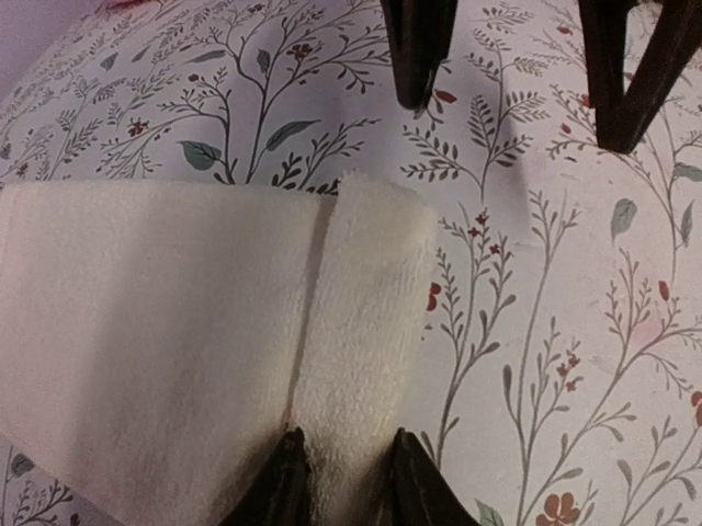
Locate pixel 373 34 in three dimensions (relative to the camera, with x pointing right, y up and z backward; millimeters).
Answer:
(15, 136, -199)

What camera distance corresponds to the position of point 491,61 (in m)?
0.177

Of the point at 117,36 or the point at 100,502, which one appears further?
the point at 117,36

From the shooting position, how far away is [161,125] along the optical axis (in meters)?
0.183

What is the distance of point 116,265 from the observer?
12.1 cm

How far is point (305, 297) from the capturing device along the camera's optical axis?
10.9cm

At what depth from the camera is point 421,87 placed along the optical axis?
0.075 m

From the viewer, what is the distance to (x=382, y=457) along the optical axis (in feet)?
0.290

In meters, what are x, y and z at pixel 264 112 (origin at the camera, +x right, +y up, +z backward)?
(-0.042, 0.073, -0.174)

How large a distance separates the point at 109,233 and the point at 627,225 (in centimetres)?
20.8

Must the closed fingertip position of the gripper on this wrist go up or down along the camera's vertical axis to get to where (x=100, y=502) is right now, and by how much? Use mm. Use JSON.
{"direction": "down", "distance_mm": 32}

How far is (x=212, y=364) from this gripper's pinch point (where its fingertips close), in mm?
47

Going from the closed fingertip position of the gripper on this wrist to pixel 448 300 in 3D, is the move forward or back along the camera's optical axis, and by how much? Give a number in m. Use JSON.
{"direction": "forward", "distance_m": 0.027}

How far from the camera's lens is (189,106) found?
18.7 cm

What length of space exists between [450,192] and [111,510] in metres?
0.170

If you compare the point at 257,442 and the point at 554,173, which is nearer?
the point at 257,442

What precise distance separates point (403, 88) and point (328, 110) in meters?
0.097

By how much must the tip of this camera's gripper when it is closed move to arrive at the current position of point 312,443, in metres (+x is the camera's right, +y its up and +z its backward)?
(-0.010, 0.003, 0.003)

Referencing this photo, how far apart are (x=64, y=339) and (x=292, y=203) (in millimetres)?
104

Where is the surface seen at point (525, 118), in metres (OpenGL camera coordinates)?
(0.084, 0.066, -0.155)

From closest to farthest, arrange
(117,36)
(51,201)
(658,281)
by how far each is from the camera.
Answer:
(658,281) → (51,201) → (117,36)

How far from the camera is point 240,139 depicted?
0.167 m

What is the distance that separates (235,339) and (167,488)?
54 mm

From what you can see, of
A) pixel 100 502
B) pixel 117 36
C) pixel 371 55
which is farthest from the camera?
pixel 117 36

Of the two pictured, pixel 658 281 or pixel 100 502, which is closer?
pixel 100 502

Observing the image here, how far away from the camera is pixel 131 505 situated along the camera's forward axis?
3.49 inches

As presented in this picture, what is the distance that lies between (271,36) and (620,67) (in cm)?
20.2
